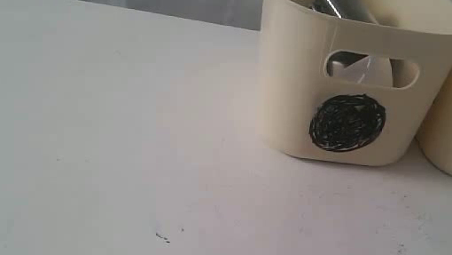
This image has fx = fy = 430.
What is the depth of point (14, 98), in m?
0.420
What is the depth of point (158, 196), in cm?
34.4
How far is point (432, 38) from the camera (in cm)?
33.5
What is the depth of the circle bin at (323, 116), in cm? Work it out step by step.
Physical span ≈ 15.8 cm
Opposite edges: (261, 78), (444, 78)
Apparent span = 444 − 261 = 183 px
Distance = focal length × physical span ÷ apparent span = 430 × 15.8 ÷ 183 = 37.1 cm
